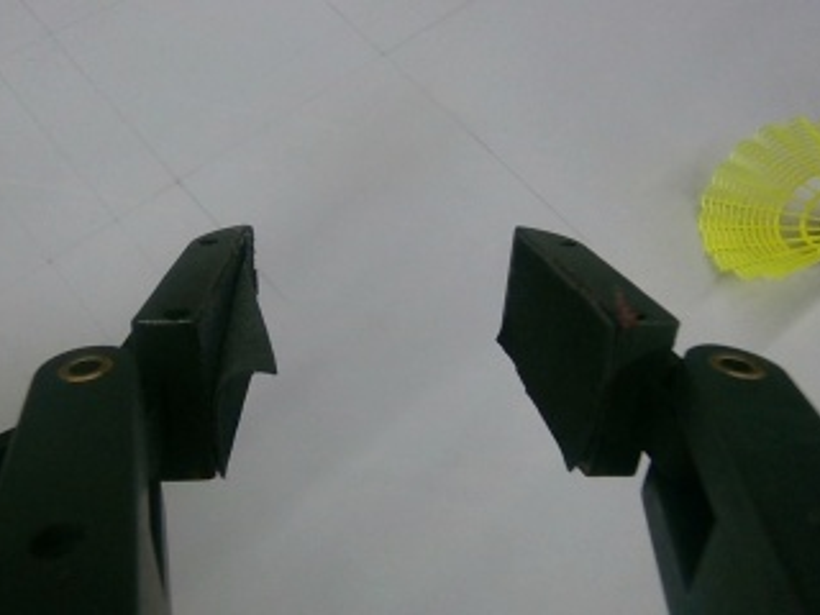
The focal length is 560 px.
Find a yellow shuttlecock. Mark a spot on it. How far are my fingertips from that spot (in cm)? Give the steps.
Where the fingertips would meet: at (378, 283), depth ~ 10.8 cm
Yellow shuttlecock: at (795, 211), depth ~ 24.9 cm
Forward = object depth - fingertip depth = 24.9 - 10.8 = 14.1 cm
Right of the fingertips ~ 19.4 cm
Down from the fingertips ~ -3.9 cm
Straight-line distance = sqrt(forward**2 + right**2 + down**2) = sqrt(14.1**2 + 19.4**2 + (-3.9)**2) = 24.3 cm
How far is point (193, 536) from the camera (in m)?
0.188
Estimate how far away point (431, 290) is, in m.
0.230
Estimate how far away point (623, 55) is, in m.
0.292
